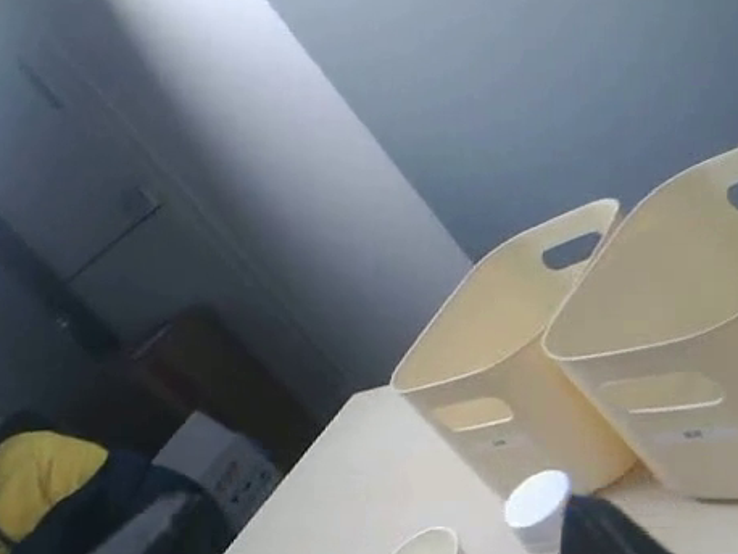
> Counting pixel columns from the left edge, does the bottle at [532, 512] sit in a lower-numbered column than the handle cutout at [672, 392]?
Yes.
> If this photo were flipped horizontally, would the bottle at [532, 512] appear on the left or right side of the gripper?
Left.
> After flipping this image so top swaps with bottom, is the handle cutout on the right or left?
Right.
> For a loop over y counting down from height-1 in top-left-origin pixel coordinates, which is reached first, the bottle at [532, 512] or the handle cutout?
The bottle.
